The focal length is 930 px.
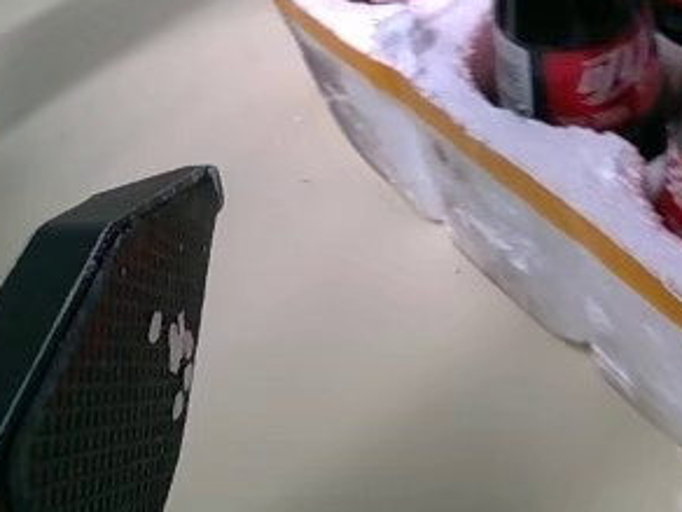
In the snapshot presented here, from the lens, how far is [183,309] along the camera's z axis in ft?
0.292

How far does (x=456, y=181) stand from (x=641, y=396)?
8.9cm

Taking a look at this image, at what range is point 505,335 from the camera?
1.104ft

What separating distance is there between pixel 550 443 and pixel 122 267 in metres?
0.255

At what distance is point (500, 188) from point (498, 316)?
8.4 cm

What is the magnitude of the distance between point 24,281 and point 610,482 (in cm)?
25.7

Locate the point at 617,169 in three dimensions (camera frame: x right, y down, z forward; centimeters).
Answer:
(7.4, -2.3, 24.0)

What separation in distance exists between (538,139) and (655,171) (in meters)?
0.039

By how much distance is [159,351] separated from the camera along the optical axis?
82 mm

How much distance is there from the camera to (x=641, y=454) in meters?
0.297

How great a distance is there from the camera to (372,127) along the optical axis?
1.154 feet

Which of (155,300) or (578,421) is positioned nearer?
(155,300)

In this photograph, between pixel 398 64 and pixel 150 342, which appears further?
pixel 398 64

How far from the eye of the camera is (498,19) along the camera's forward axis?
0.841ft

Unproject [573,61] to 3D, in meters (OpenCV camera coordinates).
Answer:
(0.065, -0.054, 0.249)

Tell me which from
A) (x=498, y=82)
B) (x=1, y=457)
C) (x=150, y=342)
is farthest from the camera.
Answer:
(x=498, y=82)

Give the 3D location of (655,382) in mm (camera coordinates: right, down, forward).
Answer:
(91, 36, 265)

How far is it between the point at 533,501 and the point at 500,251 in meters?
0.081

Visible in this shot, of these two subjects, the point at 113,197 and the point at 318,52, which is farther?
the point at 318,52

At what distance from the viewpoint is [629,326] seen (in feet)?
0.828

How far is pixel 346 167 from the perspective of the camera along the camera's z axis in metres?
0.408

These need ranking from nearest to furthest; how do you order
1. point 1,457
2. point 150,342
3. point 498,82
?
point 1,457, point 150,342, point 498,82

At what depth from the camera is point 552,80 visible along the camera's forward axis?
25.5 centimetres
